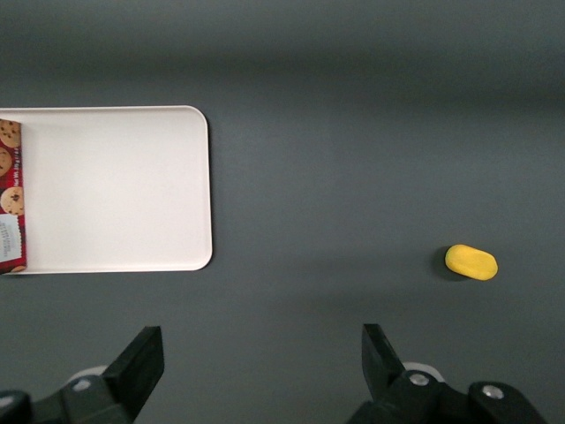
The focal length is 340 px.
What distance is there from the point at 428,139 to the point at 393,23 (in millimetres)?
181

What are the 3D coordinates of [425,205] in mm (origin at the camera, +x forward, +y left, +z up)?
(534, -219, 18)

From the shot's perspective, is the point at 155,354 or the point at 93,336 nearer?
the point at 155,354

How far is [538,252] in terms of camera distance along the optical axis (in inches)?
21.43

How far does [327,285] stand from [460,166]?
0.278m

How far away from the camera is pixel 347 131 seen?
52.3 cm

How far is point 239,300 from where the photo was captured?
21.28 inches

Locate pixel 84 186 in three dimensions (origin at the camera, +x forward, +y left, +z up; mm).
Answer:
(517, 305, 45)

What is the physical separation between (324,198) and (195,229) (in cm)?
20.4

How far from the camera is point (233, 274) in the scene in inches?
21.10

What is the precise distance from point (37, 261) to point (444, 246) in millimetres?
633

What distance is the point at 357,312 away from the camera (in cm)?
54.8

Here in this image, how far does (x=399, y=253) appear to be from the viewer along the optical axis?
54.0 cm

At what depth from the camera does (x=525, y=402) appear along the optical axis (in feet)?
0.303

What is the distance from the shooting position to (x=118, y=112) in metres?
0.513

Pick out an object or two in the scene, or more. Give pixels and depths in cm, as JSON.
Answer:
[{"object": "red cookie box", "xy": [11, 194], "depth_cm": 49.7}, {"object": "tray", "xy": [116, 191], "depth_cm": 52.0}]

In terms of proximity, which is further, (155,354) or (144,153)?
(144,153)
